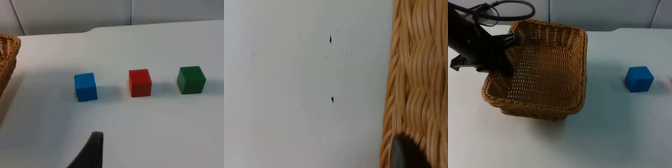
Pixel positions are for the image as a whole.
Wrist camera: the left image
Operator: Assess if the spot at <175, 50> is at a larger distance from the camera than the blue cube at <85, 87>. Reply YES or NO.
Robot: YES
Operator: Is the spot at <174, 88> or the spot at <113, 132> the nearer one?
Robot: the spot at <113, 132>
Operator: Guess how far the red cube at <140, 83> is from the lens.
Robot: 50.7 centimeters
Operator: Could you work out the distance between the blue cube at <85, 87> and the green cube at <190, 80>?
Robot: 24.7 centimeters
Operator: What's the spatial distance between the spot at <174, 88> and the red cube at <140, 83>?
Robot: 10.8 centimeters
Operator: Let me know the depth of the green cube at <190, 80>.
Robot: 50.0 centimeters
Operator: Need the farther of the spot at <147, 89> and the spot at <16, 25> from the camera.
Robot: the spot at <16, 25>
